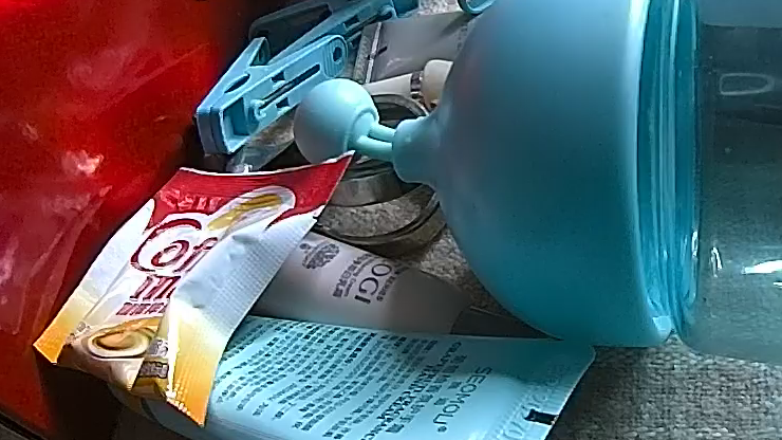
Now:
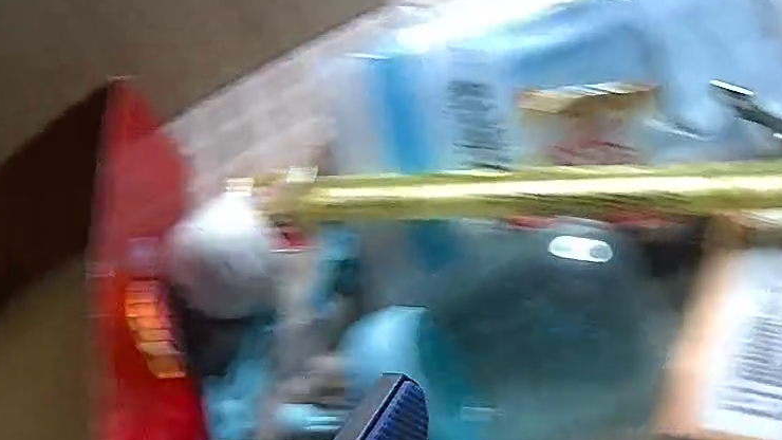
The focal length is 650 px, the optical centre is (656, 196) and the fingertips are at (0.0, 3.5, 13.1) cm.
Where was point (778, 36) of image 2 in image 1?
out of view
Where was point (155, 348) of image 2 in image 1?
out of view
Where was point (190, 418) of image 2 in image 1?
[197, 81]
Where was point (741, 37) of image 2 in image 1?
out of view
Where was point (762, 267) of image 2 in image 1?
out of view
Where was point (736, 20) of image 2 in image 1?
out of view
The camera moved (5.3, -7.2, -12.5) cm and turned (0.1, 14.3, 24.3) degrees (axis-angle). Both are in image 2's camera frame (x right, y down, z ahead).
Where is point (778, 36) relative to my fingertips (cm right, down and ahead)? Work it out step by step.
Same point in image 1: out of view, so can't triangulate
Depth ≈ 27.9 cm
Right of the camera ≈ 5.4 cm
Down from the camera ≈ -7.1 cm
Offset = (right, down, depth) − fingertips = (5.4, -7.1, 27.9) − (0.0, 3.5, 13.1) = (5.4, -10.6, 14.8) cm
Between the fingers? no
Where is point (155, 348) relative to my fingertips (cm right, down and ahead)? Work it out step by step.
Same point in image 1: out of view, so can't triangulate
Depth ≈ 22.8 cm
Right of the camera ≈ -23.2 cm
Down from the camera ≈ 7.0 cm
Offset = (right, down, depth) − fingertips = (-23.2, 7.0, 22.8) − (0.0, 3.5, 13.1) = (-23.2, 3.5, 9.7) cm
Between the fingers? no
